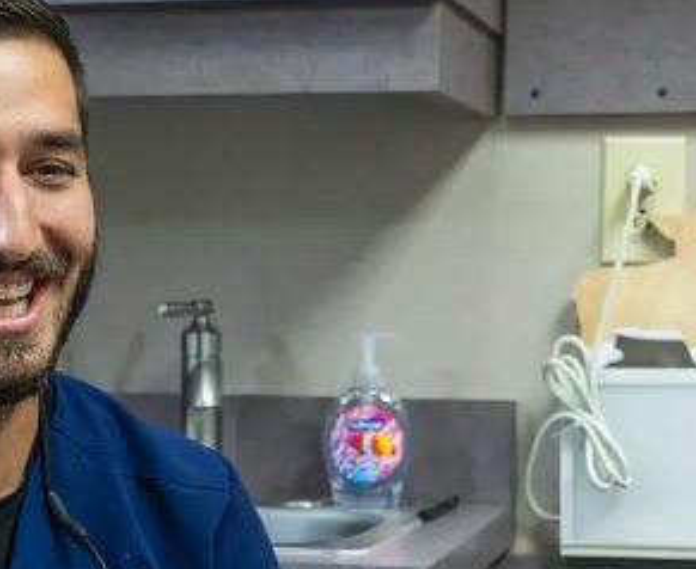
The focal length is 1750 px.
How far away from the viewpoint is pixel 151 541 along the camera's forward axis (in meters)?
1.30

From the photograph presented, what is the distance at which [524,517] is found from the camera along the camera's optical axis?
1.98m

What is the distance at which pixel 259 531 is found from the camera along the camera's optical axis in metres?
1.37

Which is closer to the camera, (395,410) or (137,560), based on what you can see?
(137,560)

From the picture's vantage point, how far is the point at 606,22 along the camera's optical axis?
196 centimetres

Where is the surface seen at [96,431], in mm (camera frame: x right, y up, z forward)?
(-195, -114, 1350)

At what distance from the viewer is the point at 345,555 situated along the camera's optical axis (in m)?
1.54

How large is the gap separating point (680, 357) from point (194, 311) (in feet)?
1.77

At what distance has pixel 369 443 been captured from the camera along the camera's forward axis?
1906 mm

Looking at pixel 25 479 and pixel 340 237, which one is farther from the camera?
pixel 340 237

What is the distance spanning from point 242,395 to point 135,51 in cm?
48

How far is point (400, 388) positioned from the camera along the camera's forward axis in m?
2.03

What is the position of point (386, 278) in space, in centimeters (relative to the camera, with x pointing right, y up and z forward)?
(4, 1, 204)

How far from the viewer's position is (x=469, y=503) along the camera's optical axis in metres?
1.98

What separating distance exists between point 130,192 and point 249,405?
0.99ft

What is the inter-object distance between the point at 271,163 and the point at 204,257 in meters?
0.14

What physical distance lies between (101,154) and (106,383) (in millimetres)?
278

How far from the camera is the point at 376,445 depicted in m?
1.91

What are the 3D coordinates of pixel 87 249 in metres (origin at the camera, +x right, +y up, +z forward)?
(-0.20, 0.03, 1.35)

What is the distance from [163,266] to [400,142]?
322 millimetres

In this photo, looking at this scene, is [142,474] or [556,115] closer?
[142,474]
